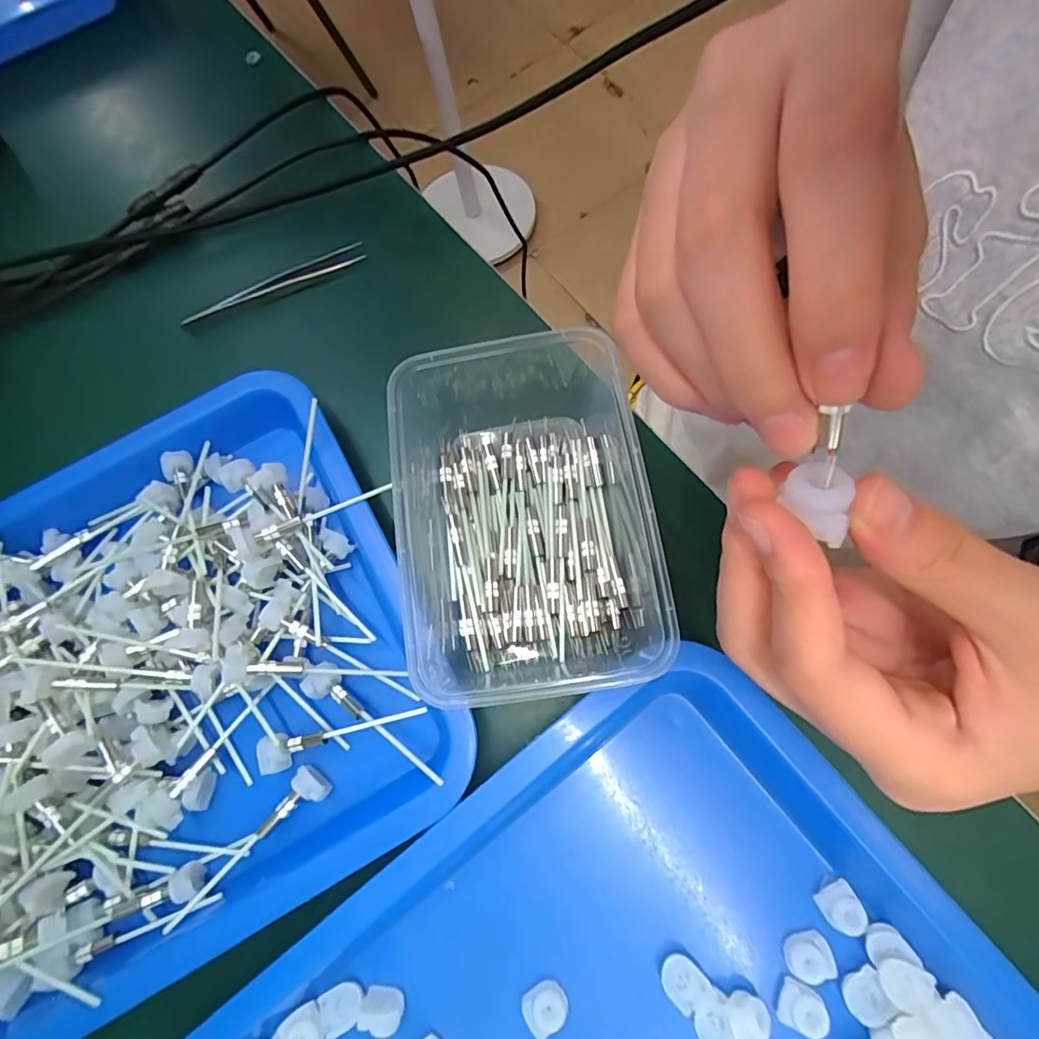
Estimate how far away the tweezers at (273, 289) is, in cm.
34.7
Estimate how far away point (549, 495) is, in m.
0.234
